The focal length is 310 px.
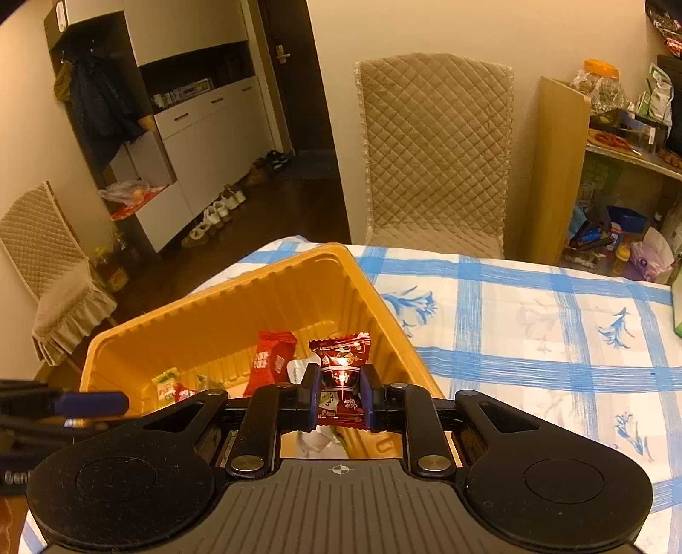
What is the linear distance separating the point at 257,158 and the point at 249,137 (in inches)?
8.42

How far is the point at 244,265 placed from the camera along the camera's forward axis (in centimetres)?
39.9

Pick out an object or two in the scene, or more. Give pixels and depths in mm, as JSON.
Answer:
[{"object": "dark red candy", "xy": [342, 375], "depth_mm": 141}, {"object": "orange tray", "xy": [222, 307], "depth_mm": 270}, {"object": "table", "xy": [533, 341], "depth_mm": 250}]

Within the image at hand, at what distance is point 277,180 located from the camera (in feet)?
8.22

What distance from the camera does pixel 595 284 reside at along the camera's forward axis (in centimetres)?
28.0

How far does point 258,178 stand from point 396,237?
1.87 m

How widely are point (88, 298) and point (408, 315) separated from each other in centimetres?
150.3

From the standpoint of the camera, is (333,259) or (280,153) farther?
(280,153)

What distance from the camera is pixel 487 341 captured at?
260 millimetres

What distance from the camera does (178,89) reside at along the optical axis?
1.77 m

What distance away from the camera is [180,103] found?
5.439 feet

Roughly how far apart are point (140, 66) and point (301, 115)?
1610 mm

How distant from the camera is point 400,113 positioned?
0.76 metres

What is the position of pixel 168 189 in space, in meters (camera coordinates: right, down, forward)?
(-1.118, -0.681, 1.773)

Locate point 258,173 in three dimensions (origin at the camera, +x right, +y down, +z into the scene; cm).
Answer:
(-68.4, -100.6, 245.3)

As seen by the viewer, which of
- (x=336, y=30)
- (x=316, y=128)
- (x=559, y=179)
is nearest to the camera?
(x=559, y=179)

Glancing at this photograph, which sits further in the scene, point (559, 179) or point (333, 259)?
point (559, 179)

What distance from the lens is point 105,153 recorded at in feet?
4.75
